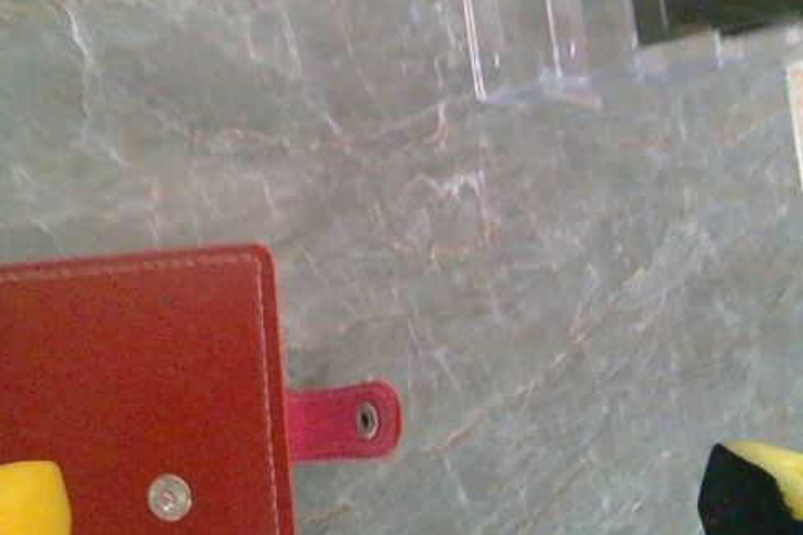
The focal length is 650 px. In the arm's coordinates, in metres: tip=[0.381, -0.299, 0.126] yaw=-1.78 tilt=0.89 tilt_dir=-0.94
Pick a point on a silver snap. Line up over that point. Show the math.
Silver snap: at (170, 499)
Where the gripper would land: (223, 438)
Offset right in the image ~ -0.007 m
Offset up in the image ~ -0.013 m
Image right, in the arm's axes = (cos(yaw), sin(yaw)) = (cos(-1.78), sin(-1.78)) = (-0.208, -0.978)
Image up, in the arm's axes = (-sin(yaw), cos(yaw)) = (0.978, -0.208)
Move = offset right * image right + offset up * image up = -0.007 * (-0.208, -0.978) + (-0.013) * (0.978, -0.208) = (-0.011, 0.010) m
Goal = tip + move = (0.381, -0.299) + (-0.011, 0.010) = (0.370, -0.289) m
Distance to move = sqrt((-0.011)**2 + 0.010**2) = 0.015 m
Lined up to begin with (within 0.02 m)? 0.015 < 0.02, so yes
